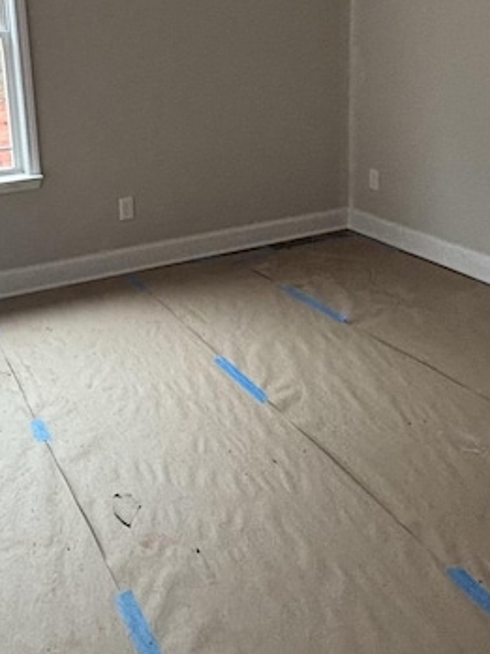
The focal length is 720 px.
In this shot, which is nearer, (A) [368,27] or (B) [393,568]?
(B) [393,568]

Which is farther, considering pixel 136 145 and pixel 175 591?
pixel 136 145

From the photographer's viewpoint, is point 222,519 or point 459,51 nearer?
point 222,519

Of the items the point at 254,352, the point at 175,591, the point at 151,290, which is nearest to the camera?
the point at 175,591

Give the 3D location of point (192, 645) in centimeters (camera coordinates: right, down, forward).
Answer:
(-14, 74, 194)

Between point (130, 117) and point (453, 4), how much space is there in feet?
6.01

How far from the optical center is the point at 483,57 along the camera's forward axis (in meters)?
3.55

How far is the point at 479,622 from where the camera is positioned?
2020 millimetres

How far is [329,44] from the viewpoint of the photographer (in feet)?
14.0

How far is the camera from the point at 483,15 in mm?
3476

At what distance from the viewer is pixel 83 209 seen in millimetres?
3929

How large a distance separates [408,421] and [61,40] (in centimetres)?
248

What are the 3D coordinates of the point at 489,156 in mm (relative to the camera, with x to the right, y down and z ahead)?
(1254, -899, 3710)

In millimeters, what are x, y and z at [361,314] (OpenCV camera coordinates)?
(553, -92, 3597)

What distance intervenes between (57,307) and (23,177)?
0.71 metres

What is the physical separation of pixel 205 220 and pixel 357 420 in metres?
1.91

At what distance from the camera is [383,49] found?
13.6ft

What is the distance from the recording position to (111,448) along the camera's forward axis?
2.68m

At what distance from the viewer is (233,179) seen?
4.31m

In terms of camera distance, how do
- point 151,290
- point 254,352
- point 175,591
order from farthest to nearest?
point 151,290, point 254,352, point 175,591

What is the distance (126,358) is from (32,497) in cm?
91

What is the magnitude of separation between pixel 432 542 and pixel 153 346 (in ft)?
5.00

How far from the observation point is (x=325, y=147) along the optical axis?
4.53 meters
